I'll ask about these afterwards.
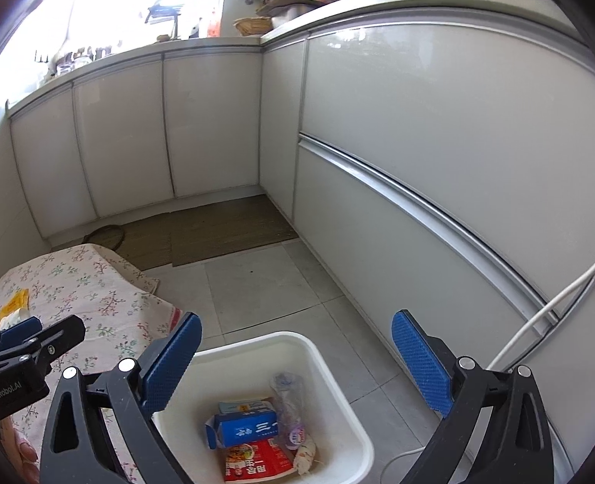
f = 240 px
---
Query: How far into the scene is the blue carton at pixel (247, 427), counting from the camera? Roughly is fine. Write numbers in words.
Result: Two hundred ninety-five millimetres
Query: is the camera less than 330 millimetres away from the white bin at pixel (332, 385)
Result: Yes
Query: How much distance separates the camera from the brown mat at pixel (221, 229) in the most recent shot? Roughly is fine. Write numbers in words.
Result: Nine hundred twenty-eight millimetres
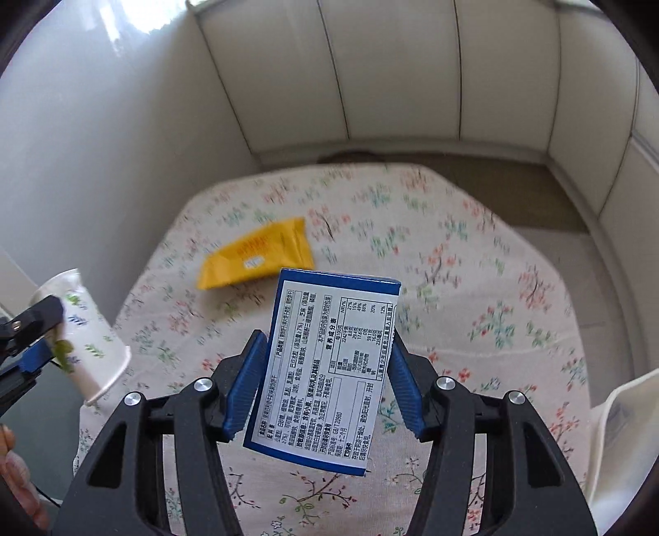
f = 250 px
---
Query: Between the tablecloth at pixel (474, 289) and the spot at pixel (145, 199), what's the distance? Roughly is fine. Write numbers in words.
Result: Six hundred fifty-seven millimetres
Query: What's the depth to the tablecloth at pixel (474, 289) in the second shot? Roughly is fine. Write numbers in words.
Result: Two hundred fourteen millimetres
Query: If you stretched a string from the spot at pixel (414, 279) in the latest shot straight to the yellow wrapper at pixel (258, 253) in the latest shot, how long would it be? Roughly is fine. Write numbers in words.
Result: One hundred sixty-eight millimetres
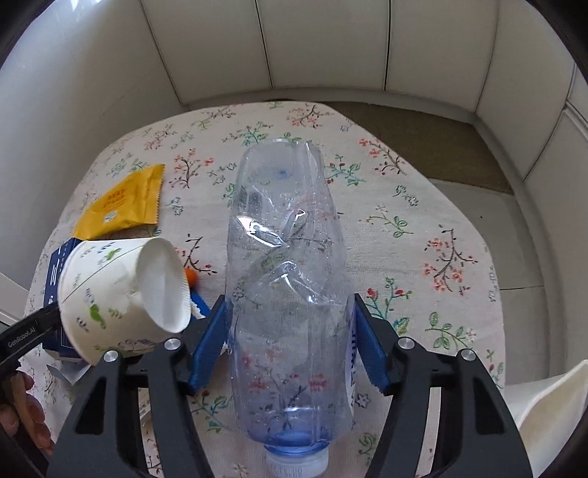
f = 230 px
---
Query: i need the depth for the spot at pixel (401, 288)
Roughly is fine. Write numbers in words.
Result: One hundred thirty-three millimetres
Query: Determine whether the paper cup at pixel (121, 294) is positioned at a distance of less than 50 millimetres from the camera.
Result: No
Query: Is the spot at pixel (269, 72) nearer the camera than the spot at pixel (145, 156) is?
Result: No
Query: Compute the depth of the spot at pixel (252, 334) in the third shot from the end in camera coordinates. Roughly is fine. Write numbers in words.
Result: Five hundred seventy-four millimetres
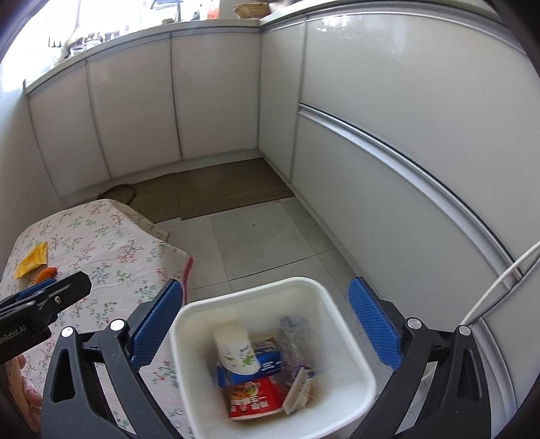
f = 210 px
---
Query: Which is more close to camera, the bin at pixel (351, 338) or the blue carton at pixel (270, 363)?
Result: The bin
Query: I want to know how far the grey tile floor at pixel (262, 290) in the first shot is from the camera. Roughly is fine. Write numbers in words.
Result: Six hundred ninety-five millimetres
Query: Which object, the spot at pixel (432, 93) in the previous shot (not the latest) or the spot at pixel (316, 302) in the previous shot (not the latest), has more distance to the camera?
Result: The spot at pixel (432, 93) in the previous shot (not the latest)
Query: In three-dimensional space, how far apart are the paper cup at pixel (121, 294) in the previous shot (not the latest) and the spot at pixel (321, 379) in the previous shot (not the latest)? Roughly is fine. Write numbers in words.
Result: Ninety-six millimetres
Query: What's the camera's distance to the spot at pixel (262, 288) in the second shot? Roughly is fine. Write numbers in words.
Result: Two hundred sixty-nine millimetres
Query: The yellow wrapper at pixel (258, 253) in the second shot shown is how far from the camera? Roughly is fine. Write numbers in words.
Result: Two hundred seventy-five millimetres
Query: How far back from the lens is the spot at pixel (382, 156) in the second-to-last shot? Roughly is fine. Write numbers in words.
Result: One hundred ninety-three millimetres
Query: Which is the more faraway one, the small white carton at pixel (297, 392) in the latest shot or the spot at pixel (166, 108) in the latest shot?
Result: The spot at pixel (166, 108) in the latest shot
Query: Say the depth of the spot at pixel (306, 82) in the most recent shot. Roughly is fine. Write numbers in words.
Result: Five hundred fifteen millimetres
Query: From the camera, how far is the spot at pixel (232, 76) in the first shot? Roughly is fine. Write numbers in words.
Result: Seven hundred fifty-three millimetres
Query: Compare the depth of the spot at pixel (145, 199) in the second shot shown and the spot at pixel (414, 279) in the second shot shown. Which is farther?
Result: The spot at pixel (145, 199) in the second shot shown
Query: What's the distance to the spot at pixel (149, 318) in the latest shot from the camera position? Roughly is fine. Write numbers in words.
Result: Sixty-eight millimetres
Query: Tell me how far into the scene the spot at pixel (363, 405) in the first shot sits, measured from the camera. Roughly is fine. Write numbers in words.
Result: Four hundred thirty millimetres
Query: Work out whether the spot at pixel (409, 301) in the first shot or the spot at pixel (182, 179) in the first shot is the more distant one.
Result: The spot at pixel (182, 179) in the first shot
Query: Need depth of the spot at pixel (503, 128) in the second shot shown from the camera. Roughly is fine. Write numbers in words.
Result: Six hundred twenty-one millimetres
